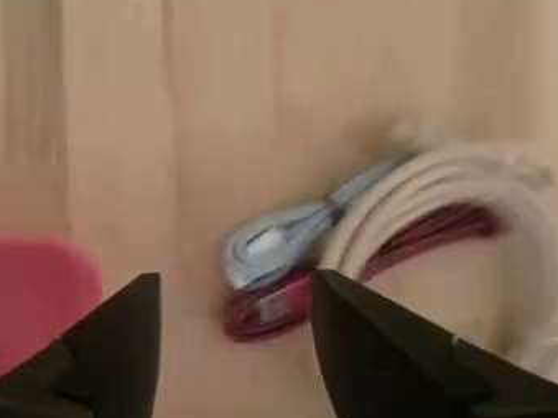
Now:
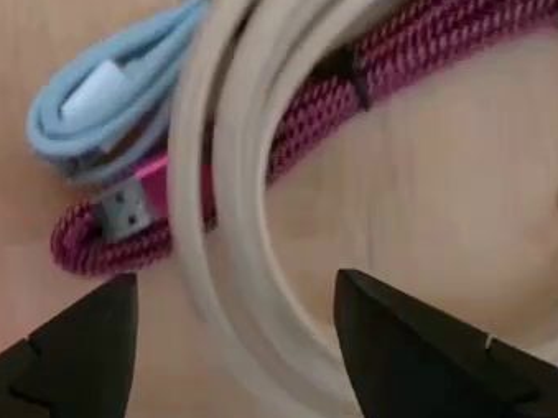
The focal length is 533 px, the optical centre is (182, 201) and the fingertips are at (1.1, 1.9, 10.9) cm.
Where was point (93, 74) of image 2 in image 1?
[265, 233]
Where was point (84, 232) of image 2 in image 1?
[246, 316]
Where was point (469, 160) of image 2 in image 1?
[435, 300]
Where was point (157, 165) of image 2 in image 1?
[295, 284]
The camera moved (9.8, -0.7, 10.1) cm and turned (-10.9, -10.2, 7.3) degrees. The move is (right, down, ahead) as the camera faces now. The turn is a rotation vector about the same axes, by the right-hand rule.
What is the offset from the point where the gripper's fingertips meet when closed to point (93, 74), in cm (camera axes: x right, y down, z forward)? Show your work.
Same point in image 1: (265, 233)
Lens distortion: small
Without the rotation = (265, 233) rotated by (10.9, 10.2, -7.3) degrees = (364, 113)
Shift in x = 364 - 93 = 271 px
Pixels from centre = 364 - 182 = 182 px
Depth = (focal length * move right - pixels from centre * move ahead) / shift = (533 * 9.8 - 182 * 10.1) / 271 = (5223.4 - 1838.2) / 271 = 3385.2 / 271 = 12.5 cm
Right of the camera = (x - centre x) * depth / focal length = (93 - 182) * 12.5 / 533 = -2.1 cm
Down from the camera = (y - centre y) * depth / focal length = (74 - 201) * 12.5 / 533 = -3.0 cm
From the fingertips = (right, down, depth) - fingertips = (-2.1, -3.0, 12.5) - (1.1, 1.9, 10.9) = (-3.2, -4.9, 1.6) cm
If I closed now, would that point be between the fingertips? no
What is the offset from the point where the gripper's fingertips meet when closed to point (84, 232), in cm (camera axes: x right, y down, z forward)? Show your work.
Same point in image 1: (246, 316)
Lens distortion: small
Without the rotation = (246, 316) rotated by (10.9, 10.2, -7.3) degrees = (351, 200)
Shift in x = 351 - 84 = 267 px
Pixels from centre = 351 - 182 = 169 px
Depth = (focal length * move right - pixels from centre * move ahead) / shift = (533 * 9.8 - 169 * 10.1) / 267 = (5223.4 - 1706.9) / 267 = 3516.5 / 267 = 13.2 cm
Right of the camera = (x - centre x) * depth / focal length = (84 - 182) * 13.2 / 533 = -2.4 cm
Down from the camera = (y - centre y) * depth / focal length = (232 - 201) * 13.2 / 533 = 0.8 cm
From the fingertips = (right, down, depth) - fingertips = (-2.4, 0.8, 13.2) - (1.1, 1.9, 10.9) = (-3.5, -1.1, 2.3) cm
If I closed now, would that point be between the fingertips? no
